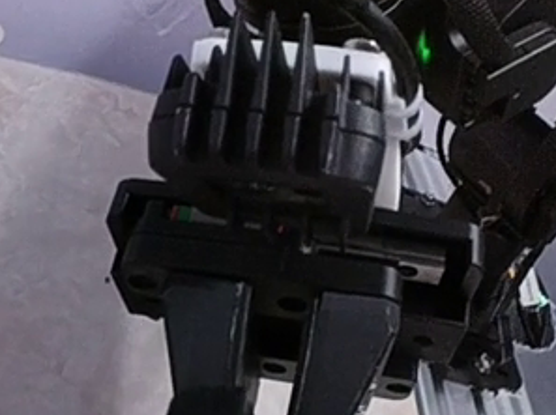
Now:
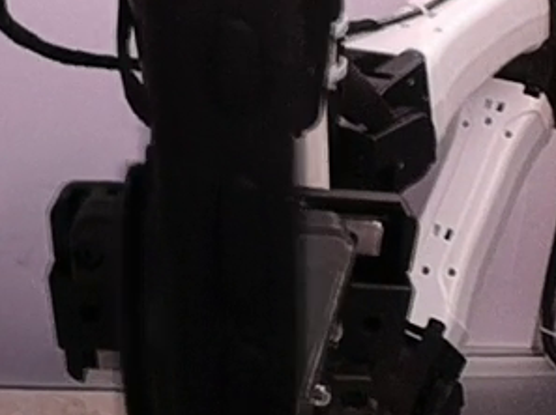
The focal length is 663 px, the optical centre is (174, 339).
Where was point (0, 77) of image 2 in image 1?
out of view
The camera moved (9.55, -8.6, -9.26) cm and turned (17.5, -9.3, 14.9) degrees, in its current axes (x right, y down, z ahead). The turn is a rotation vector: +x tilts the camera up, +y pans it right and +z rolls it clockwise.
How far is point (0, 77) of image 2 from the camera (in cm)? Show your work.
Match in image 1: out of view, so can't triangulate
Estimated depth ≈ 57.1 cm
